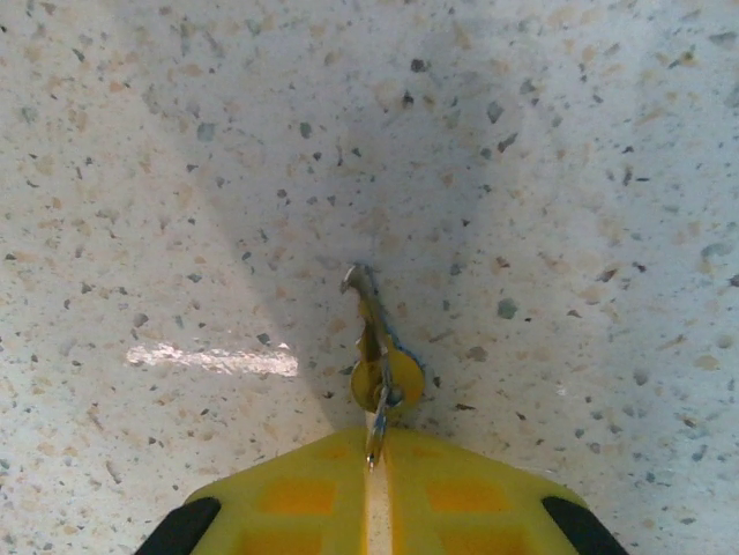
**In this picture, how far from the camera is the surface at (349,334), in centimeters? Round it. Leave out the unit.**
9

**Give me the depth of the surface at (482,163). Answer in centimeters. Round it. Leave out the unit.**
8

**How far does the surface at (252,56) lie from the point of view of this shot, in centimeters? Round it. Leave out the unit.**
7

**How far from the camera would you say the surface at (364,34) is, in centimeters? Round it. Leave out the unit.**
7

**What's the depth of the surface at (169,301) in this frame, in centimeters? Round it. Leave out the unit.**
9

